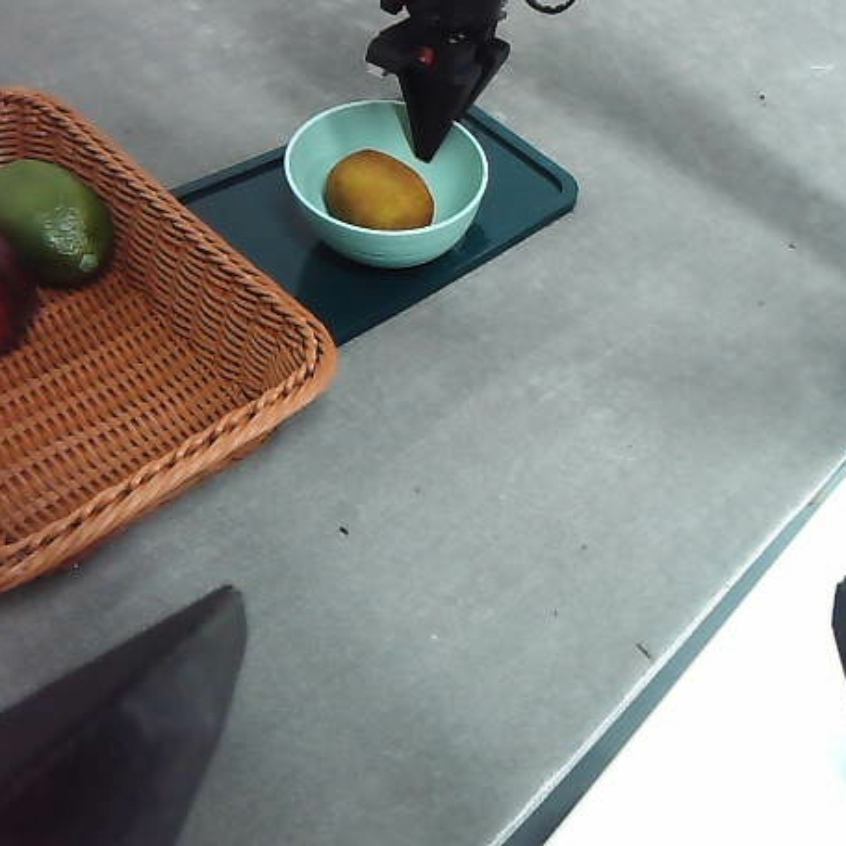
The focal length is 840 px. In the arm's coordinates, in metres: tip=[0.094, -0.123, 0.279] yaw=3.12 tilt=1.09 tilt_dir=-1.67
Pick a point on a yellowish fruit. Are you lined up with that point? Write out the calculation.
Yellowish fruit: at (377, 190)
Going straight down, the gripper lands: below the image
Offset right in the image ≈ -0.073 m
Offset up in the image ≈ 0.375 m
Image right, in the arm's axes = (cos(yaw), sin(yaw)) = (cos(3.12), sin(3.12)) = (-1.000, 0.022)
Image up, in the arm's axes = (-sin(yaw), cos(yaw)) = (-0.022, -1.000)
Move = offset right × image right + offset up × image up = -0.073 × (-1.000, 0.022) + 0.375 × (-0.022, -1.000) = (0.065, -0.377) m
Target = tip + move = (0.094, -0.123) + (0.065, -0.377) = (0.159, -0.500) m
Distance to move = √(0.065² + (-0.377)²) = 0.383 m
Lined up (within 0.02 m)? 0.383 ≥ 0.02, so no
